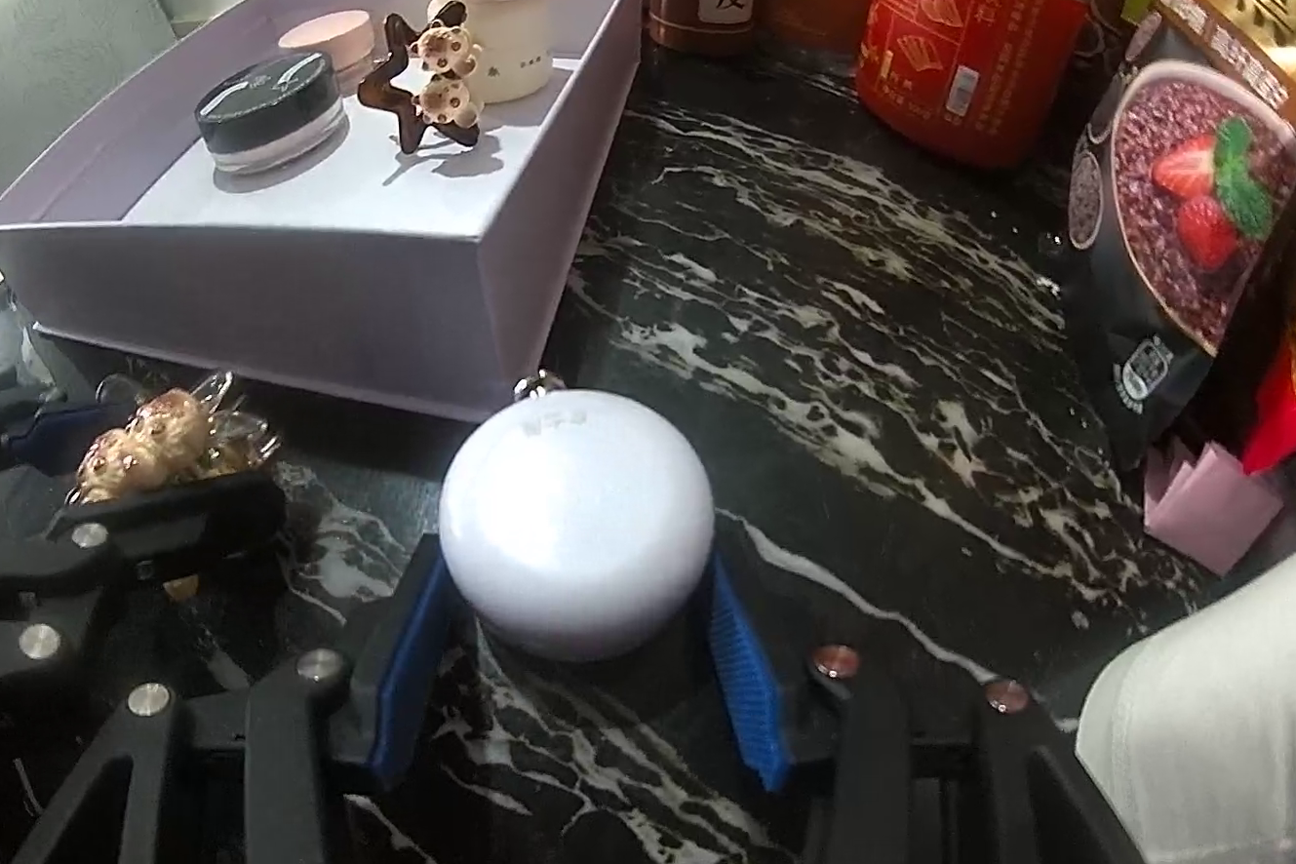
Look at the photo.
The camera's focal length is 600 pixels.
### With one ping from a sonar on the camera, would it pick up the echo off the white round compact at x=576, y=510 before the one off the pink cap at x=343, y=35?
yes

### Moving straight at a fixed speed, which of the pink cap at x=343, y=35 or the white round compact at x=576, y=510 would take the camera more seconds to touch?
the pink cap

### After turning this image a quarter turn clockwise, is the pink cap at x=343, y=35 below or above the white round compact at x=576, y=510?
above

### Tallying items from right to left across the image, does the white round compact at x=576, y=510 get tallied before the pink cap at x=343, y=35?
yes

